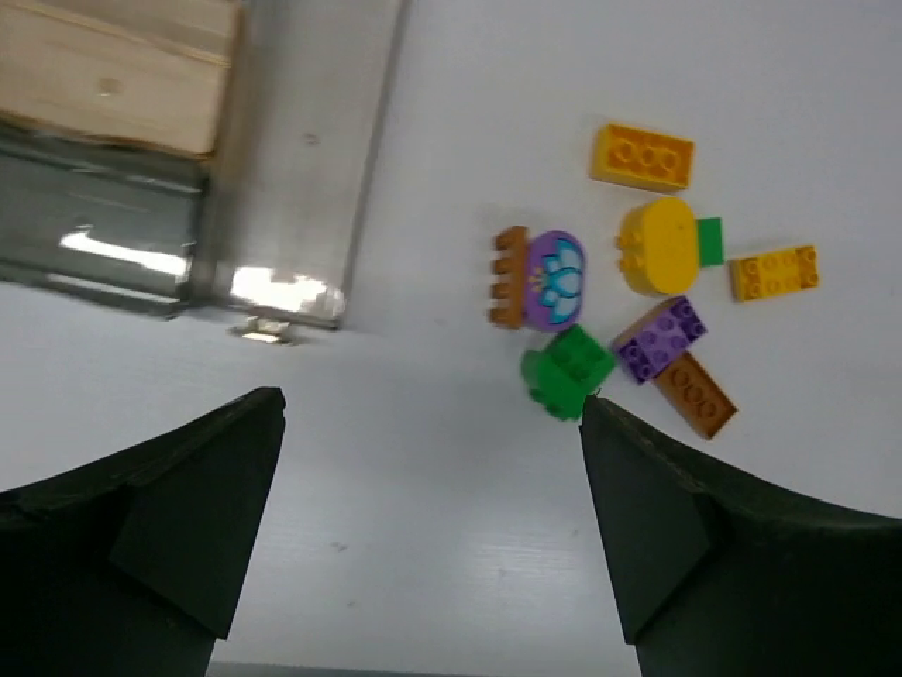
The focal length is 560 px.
The vertical direction in the picture that takes the purple brick at (x=671, y=330) to the green brick at (x=709, y=226) is up.
The yellow rounded brick at (x=658, y=233) is offset from the green brick at (x=709, y=226), in the camera's directions, by 36 mm left, 6 mm down and 7 mm back.
Direction to move the gripper sideways, toward the purple brick at (x=671, y=330): right.
